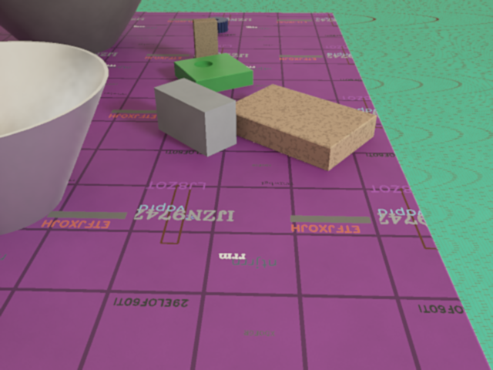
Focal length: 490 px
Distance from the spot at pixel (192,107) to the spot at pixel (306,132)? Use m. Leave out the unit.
0.09
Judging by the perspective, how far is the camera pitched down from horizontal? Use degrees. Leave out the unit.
34
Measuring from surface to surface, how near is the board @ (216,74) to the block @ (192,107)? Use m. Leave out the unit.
0.05
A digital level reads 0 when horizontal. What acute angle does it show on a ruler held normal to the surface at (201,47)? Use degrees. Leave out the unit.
0
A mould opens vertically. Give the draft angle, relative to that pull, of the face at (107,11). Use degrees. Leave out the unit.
32
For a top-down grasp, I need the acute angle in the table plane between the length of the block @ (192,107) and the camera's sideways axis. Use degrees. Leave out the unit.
47
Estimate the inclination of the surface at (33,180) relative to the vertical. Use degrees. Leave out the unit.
28
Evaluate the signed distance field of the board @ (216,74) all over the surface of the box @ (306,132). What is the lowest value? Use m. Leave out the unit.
0.05
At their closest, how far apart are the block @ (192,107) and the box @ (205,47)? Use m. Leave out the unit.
0.13
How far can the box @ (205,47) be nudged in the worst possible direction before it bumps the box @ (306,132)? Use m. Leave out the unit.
0.12
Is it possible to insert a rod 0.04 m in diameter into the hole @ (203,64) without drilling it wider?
no
